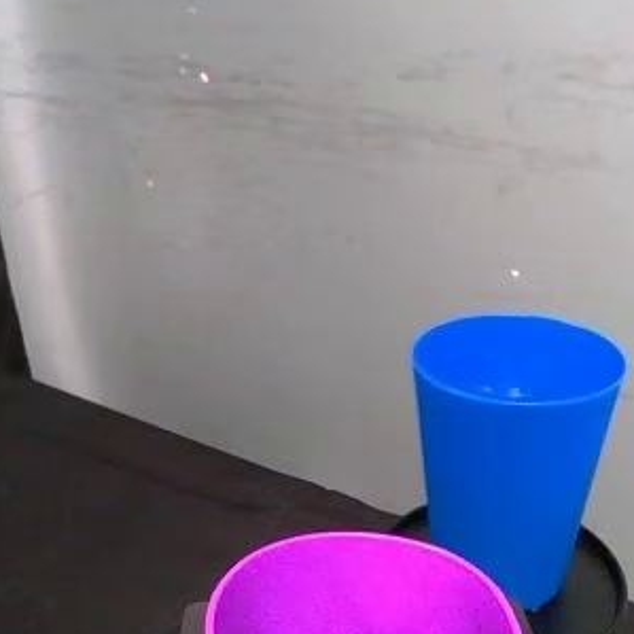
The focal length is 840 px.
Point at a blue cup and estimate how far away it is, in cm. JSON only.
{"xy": [514, 435], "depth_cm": 23.0}
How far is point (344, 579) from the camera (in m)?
0.158
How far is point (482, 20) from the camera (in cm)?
63.0
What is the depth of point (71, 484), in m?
0.507
